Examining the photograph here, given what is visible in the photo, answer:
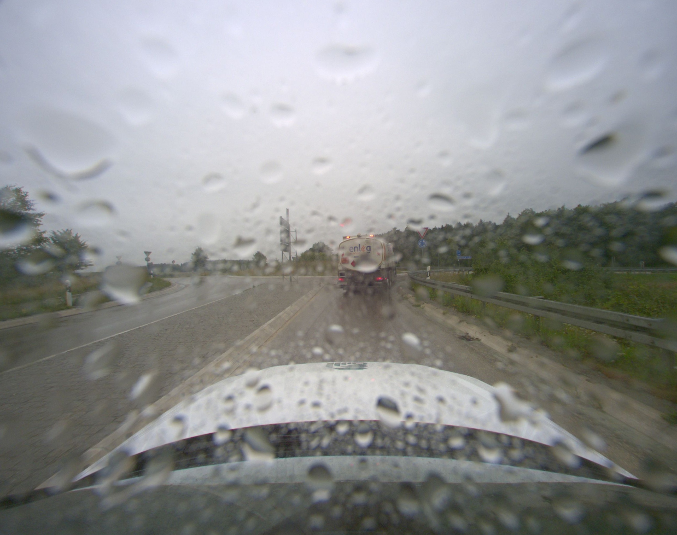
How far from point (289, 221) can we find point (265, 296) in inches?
332

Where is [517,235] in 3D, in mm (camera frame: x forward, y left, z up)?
(24999, -17144, 2960)

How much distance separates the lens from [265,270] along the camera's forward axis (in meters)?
33.3

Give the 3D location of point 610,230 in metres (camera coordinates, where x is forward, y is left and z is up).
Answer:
(44.68, -47.21, 6.28)

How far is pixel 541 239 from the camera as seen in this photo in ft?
77.3

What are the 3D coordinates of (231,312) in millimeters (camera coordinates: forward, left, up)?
(7464, 3283, -1347)

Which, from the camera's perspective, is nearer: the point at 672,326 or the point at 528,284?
the point at 672,326

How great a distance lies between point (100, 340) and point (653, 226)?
6983 cm

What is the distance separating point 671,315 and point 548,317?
2.48 metres

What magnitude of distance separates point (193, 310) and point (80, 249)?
114 feet

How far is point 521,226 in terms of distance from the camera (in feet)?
80.1

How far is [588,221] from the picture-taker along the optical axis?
47.0 m

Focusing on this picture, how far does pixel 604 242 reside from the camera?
157 ft

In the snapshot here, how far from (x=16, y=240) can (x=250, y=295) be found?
1512cm

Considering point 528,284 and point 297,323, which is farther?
point 528,284

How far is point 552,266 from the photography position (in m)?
15.3

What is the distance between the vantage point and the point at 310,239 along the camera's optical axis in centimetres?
1304

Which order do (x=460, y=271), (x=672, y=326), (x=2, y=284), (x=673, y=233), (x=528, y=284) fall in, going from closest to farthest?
1. (x=672, y=326)
2. (x=528, y=284)
3. (x=2, y=284)
4. (x=460, y=271)
5. (x=673, y=233)

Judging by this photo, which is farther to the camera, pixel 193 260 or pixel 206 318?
pixel 193 260

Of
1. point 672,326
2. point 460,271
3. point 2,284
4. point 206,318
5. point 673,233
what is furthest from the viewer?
point 673,233

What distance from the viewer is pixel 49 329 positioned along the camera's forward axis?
31.2ft

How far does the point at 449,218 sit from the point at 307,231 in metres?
9.52

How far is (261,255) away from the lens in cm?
6202
